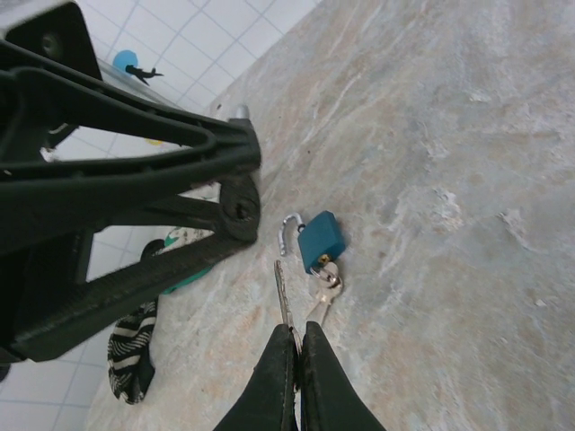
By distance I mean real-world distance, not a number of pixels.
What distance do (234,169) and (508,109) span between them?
180 millimetres

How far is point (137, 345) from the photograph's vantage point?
0.455 m

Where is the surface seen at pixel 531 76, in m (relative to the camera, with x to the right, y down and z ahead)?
(0.136, -0.079, 0.197)

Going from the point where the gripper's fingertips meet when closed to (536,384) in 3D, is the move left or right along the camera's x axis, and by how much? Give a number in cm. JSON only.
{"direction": "right", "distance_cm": 9.8}

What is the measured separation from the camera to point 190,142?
103 millimetres

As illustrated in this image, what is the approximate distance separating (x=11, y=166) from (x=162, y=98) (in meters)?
0.778

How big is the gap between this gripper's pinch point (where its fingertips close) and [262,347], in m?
0.202

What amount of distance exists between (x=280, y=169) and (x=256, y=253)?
0.311 feet

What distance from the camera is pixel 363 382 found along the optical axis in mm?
202

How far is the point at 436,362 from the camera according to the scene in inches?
6.91

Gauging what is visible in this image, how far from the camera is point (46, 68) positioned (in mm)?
98

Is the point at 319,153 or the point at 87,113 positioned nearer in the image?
the point at 87,113

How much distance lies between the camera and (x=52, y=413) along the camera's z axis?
558 millimetres

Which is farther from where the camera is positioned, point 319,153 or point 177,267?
point 319,153

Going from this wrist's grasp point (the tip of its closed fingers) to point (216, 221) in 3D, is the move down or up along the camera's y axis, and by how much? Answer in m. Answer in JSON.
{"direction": "up", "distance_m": 0.033}

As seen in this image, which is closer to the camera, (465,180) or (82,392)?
(465,180)

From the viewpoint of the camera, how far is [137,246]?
2.295ft

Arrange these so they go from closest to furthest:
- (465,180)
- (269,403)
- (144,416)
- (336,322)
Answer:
(269,403)
(465,180)
(336,322)
(144,416)

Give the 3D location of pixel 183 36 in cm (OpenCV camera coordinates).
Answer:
(-19.1, -32.0, 62.1)

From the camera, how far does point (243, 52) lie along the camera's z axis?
63.1 cm

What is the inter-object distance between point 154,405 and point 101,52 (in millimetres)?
651

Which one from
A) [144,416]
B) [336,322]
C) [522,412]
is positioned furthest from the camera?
[144,416]

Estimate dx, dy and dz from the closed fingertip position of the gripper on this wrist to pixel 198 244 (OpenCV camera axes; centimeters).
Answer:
(-3.4, -2.5, 2.7)

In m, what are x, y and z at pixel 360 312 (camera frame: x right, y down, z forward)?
(0.044, 0.062, 0.223)

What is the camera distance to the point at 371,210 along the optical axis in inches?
9.89

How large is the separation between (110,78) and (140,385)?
596 millimetres

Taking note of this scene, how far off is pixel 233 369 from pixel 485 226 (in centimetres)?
23.1
